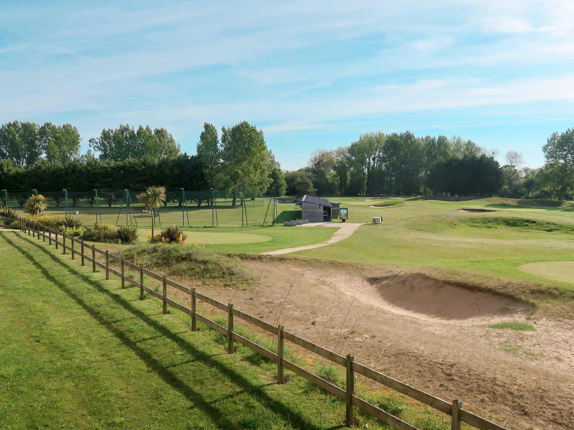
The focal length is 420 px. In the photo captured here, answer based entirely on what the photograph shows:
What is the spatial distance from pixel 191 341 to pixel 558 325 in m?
9.97

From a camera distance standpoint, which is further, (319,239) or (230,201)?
(230,201)

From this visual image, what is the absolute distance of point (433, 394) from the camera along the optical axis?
7885 millimetres

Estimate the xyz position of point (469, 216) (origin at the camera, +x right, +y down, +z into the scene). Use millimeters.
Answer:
(18105, 195, 41640)

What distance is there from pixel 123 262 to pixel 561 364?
469 inches

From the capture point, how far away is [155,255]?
18659 millimetres

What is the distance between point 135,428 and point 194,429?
2.62 ft

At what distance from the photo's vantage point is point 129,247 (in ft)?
68.8

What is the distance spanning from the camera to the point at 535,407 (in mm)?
7350

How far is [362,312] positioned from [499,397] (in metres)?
5.84

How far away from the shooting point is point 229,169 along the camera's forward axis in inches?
2901

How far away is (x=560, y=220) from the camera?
39.3 m

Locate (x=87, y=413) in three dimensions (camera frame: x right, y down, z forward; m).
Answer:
(-2.87, 2.86, 6.08)

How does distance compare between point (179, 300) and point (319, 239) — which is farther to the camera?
point (319, 239)

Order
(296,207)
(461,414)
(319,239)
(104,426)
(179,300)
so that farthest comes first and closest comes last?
(296,207) > (319,239) > (179,300) > (104,426) > (461,414)

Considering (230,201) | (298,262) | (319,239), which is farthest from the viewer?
(230,201)

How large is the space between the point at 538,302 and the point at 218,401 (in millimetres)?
11157

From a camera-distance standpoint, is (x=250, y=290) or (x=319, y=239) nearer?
(x=250, y=290)

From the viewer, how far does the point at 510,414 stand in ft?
23.6

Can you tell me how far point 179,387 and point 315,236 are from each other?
2535 centimetres

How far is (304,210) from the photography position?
4661 cm

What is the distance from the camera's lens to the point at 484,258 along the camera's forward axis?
72.9 feet

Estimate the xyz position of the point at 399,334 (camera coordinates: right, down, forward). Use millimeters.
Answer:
(3003, 3203, 11239)
